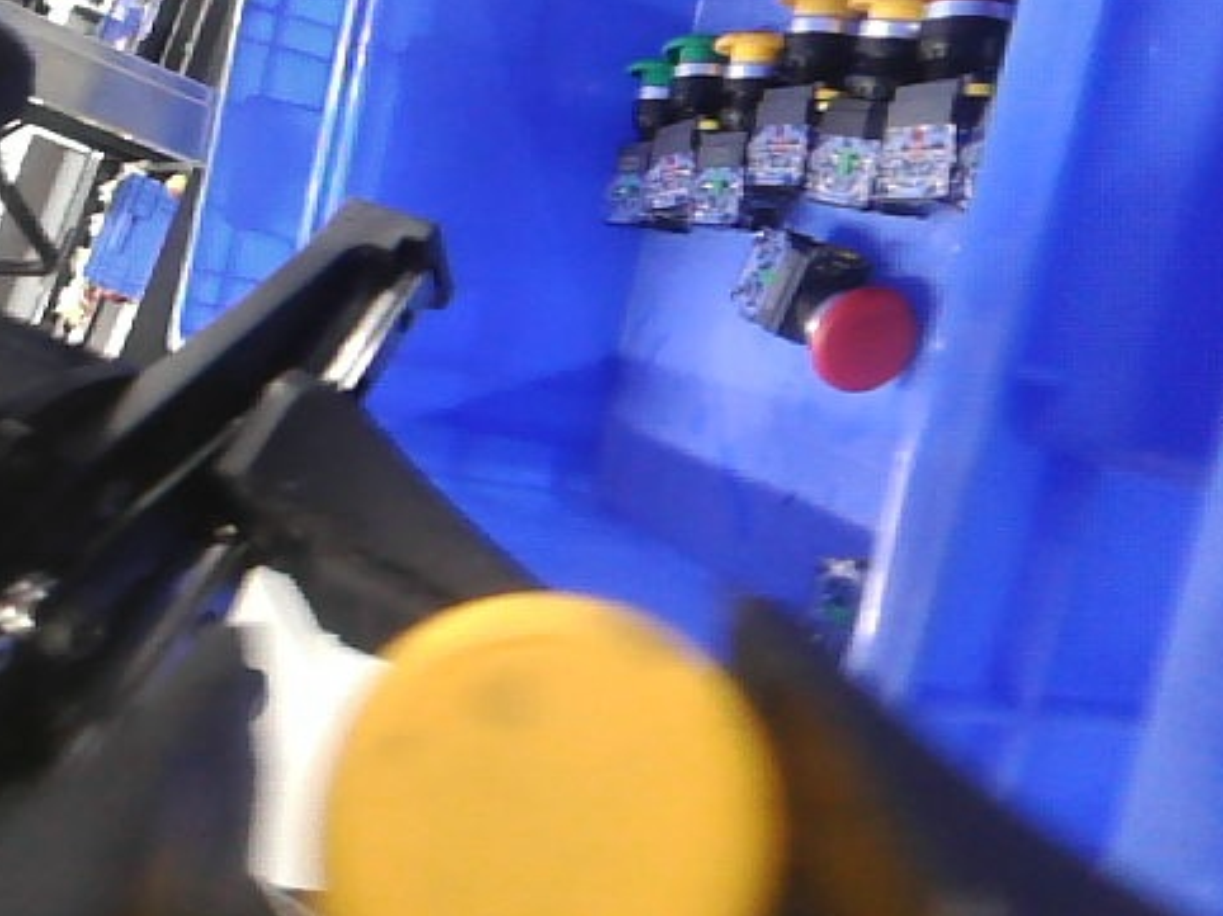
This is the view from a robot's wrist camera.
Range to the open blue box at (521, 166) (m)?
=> ~0.60 m
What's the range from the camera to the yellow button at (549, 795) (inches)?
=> ~4 in
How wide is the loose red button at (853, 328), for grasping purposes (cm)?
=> ~4 cm
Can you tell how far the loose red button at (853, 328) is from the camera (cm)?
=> ~43 cm
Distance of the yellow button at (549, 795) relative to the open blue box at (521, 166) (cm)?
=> ~51 cm
